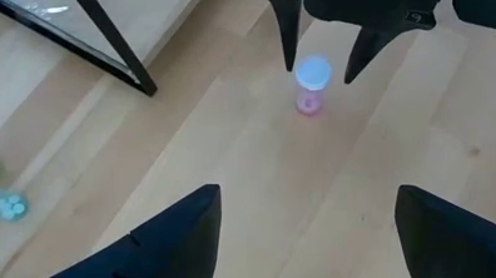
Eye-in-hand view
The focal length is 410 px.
(1) Along the approach direction, how far must the gripper still advance to reach the white cap located at [311, 87]? A rough figure will do. Tell me briefly.
Solution: 203 mm.
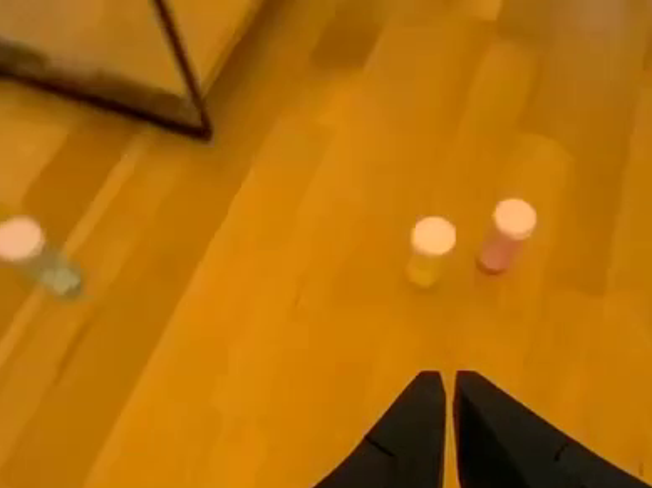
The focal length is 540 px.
(2) Along the approach direction, how far must the gripper still advance to reach the pink-capped bottle located at [429, 247]? A rough figure will do. Tell me briefly.
Solution: 227 mm.
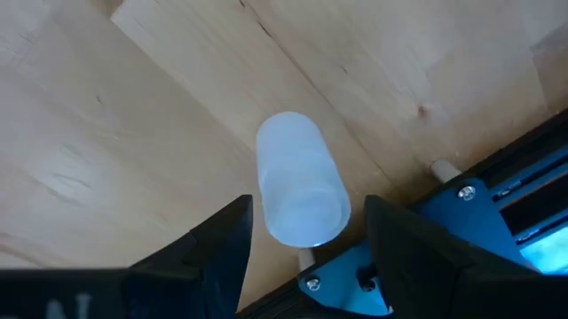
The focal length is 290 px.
(3) Along the approach direction, how far must the gripper still advance to reach the blue mount located at [497, 221]? A rough figure will do. Tell me briefly.
Solution: 48 mm.
